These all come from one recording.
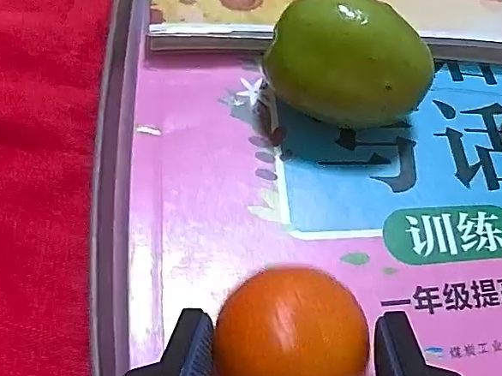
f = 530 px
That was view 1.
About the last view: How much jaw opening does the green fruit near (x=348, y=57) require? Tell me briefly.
2.0 inches or so.
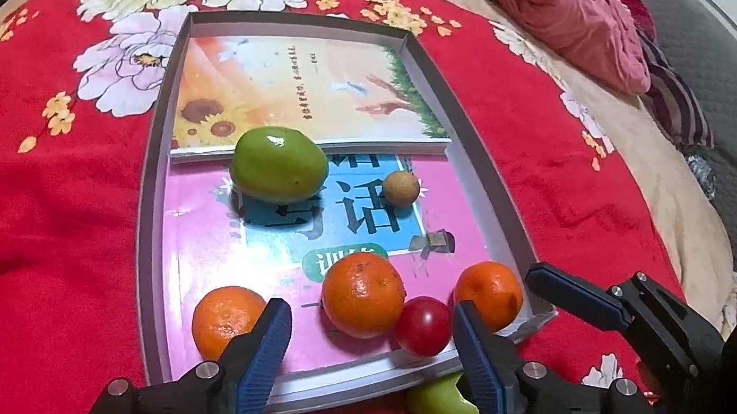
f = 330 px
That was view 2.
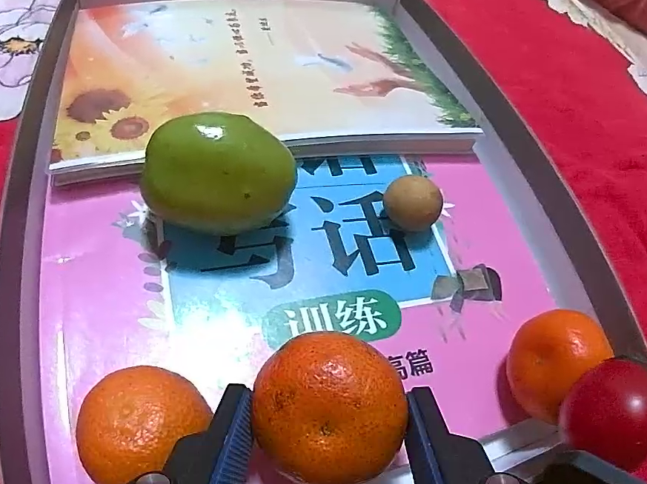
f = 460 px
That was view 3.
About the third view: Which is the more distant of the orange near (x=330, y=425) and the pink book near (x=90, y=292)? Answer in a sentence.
My answer is the pink book.
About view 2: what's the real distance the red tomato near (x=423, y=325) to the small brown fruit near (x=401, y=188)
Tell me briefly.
3.4 inches
